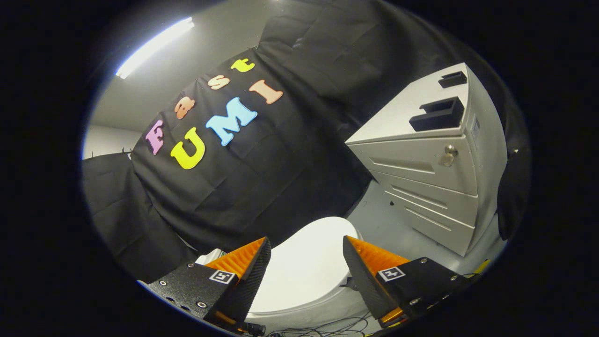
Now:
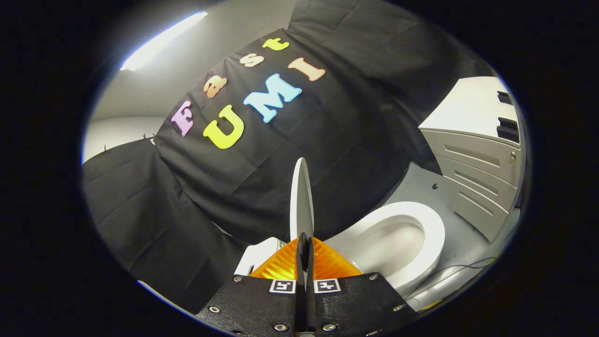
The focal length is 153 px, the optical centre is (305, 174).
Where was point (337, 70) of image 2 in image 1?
[294, 91]
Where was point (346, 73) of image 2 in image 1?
[302, 95]
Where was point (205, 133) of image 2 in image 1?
[172, 153]
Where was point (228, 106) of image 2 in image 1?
[193, 129]
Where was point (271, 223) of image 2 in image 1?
[230, 240]
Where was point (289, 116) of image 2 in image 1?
[245, 139]
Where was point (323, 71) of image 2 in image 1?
[280, 93]
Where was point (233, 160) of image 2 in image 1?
[194, 180]
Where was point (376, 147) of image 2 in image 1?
[330, 167]
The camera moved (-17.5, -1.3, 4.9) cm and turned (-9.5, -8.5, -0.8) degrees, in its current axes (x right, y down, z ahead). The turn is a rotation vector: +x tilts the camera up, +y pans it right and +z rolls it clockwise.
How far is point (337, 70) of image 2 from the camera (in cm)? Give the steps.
Same point in image 1: (294, 91)
Lens distortion: too large to triangulate
Estimated depth ≈ 91.4 cm
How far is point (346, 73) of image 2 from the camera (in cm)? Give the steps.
Same point in image 1: (302, 95)
Lens distortion: too large to triangulate
Estimated depth ≈ 89.8 cm
